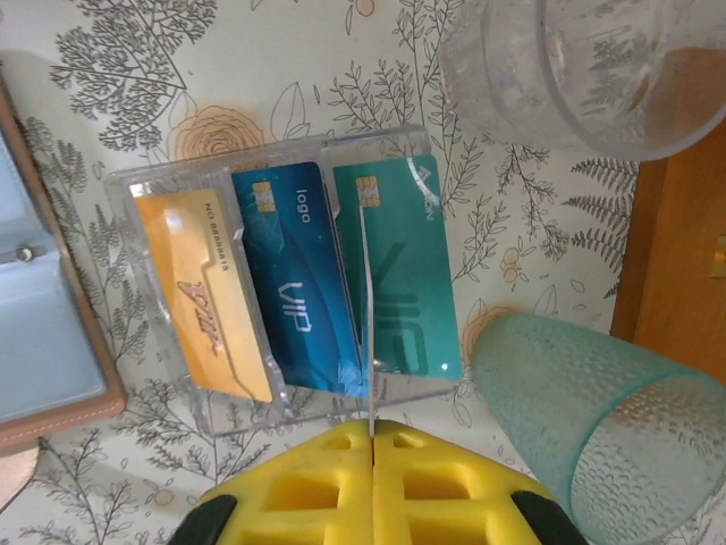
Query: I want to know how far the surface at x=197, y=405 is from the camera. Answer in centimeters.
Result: about 21.6 centimeters
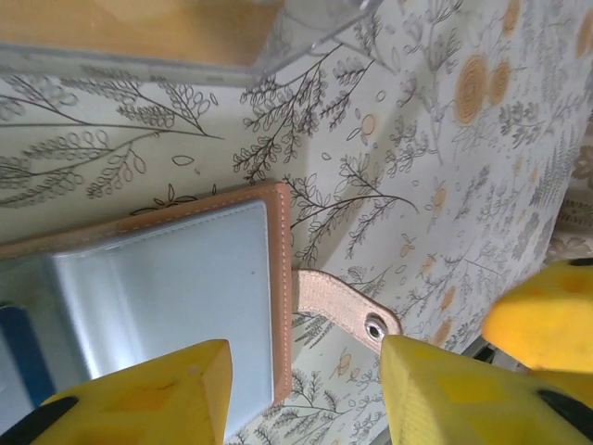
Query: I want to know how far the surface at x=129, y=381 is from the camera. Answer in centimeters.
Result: about 7.1 centimeters
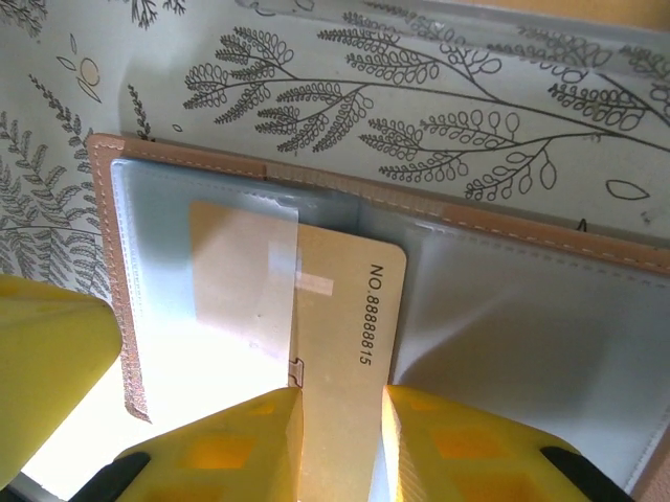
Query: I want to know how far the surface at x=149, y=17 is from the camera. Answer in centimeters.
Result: about 9.9 centimeters
